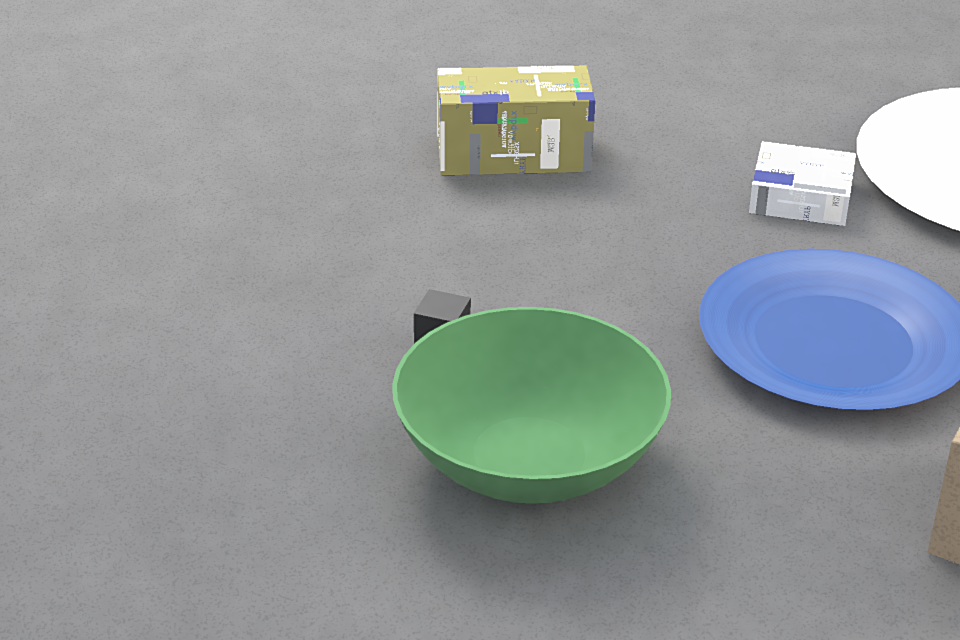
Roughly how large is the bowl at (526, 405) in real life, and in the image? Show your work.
True span ≈ 18.0 cm
Opposite edges: (395, 405), (669, 405)
Apparent span = 669 - 395 = 274 px
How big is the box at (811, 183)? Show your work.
True span ≈ 7.8 cm
Opposite edges: (754, 176), (850, 189)
Apparent span = √((850 - 754)² + (189 - 176)²) = 97 px
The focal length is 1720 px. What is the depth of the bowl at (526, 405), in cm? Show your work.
Distance = focal length · true span / apparent span = 1720 · 18.0 / 274 = 113.0 cm
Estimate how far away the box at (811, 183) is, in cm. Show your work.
Distance = focal length · true span / apparent span = 1720 · 7.8 / 97 = 138.3 cm
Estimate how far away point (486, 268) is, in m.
1.353
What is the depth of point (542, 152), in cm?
146.0
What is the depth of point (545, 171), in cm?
147.1
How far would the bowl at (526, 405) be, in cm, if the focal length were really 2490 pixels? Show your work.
Distance = focal length · true span / apparent span = 2490 · 18.0 / 274 = 163.6 cm
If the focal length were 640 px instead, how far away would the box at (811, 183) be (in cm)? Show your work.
Distance = focal length · true span / apparent span = 640 · 7.8 / 97 = 51.5 cm
